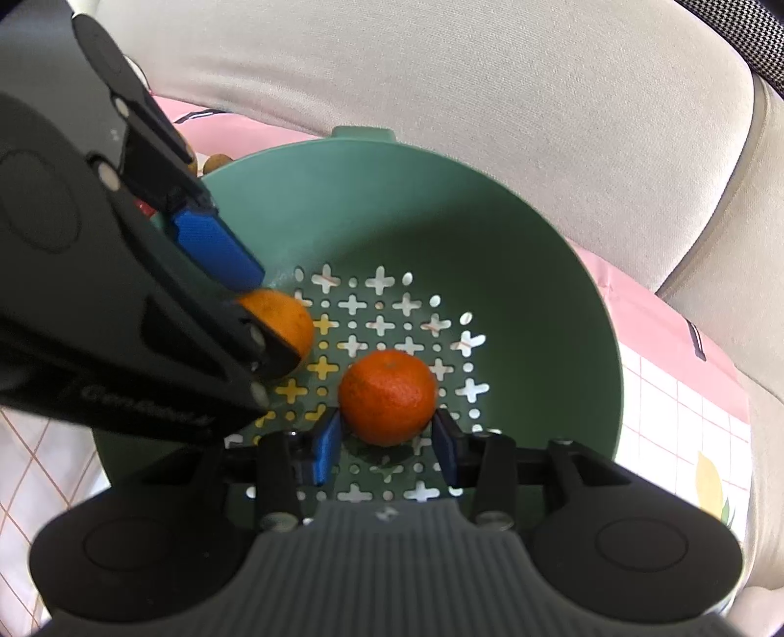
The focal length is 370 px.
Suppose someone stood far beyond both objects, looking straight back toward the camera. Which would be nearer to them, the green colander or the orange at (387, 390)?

the green colander

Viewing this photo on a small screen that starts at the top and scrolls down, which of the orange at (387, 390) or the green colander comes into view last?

the orange

